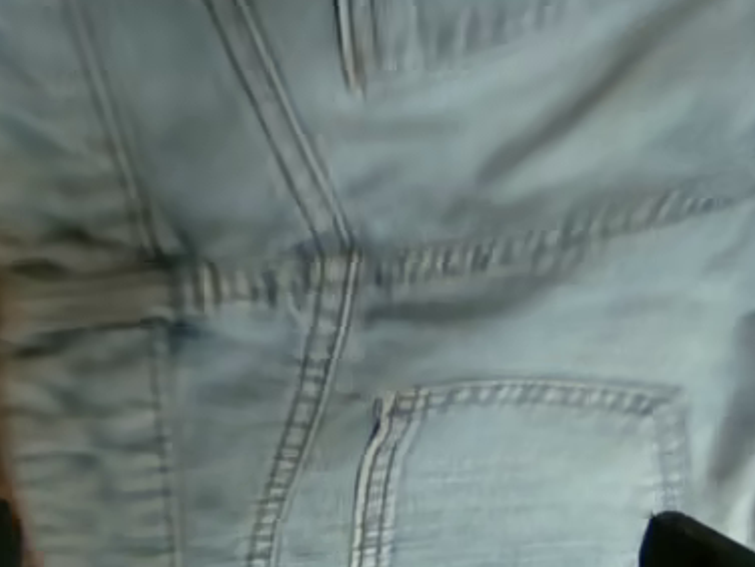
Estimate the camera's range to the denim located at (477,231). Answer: 20.7 cm.
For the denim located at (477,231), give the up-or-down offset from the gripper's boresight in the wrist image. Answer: Up: 0.2 cm.
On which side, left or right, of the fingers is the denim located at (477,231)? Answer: Right.
